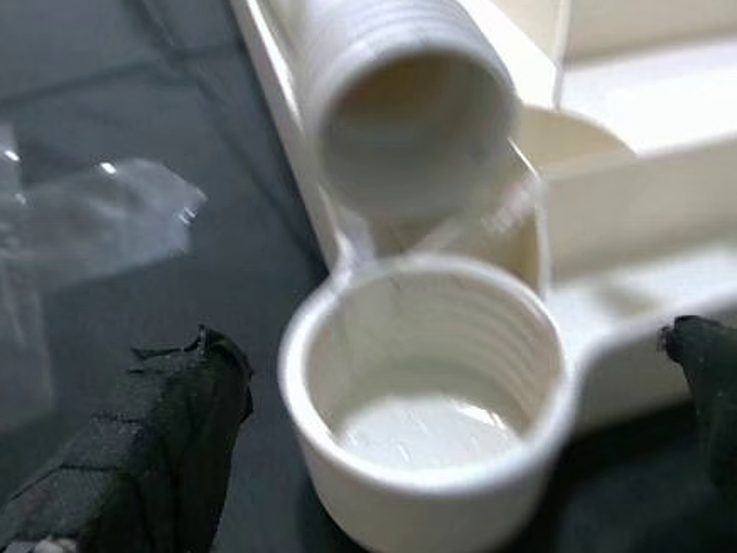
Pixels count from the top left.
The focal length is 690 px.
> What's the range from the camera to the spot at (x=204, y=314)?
The spot at (x=204, y=314) is at a depth of 21.8 cm.
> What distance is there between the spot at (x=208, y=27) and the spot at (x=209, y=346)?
The distance separating the spot at (x=208, y=27) and the spot at (x=209, y=346) is roughly 30.5 cm.
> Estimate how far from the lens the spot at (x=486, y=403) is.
The depth of the spot at (x=486, y=403) is 17.7 cm.
